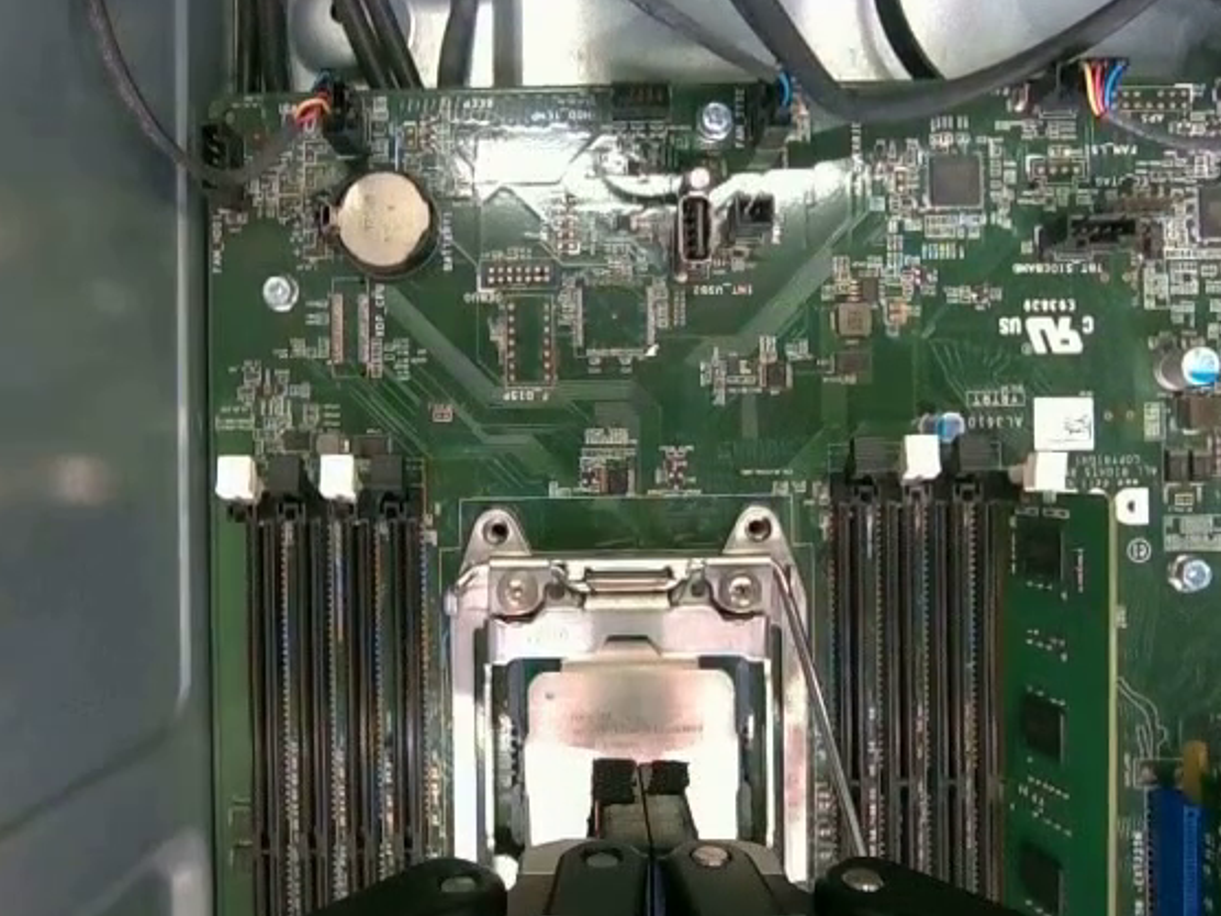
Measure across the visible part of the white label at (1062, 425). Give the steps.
Real span: about 1.3 cm
Edges: (1033, 425), (1092, 425)
Span in the image = 1092 - 1033 = 59 px
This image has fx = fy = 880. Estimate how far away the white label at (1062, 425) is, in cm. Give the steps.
Depth = focal length * real span / span in the image = 880 * 1.3 / 59 = 19.4 cm
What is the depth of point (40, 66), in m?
0.14
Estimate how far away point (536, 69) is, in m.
0.20
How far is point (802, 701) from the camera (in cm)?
18.3
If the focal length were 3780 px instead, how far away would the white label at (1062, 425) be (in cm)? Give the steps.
Depth = focal length * real span / span in the image = 3780 * 1.3 / 59 = 83.3 cm
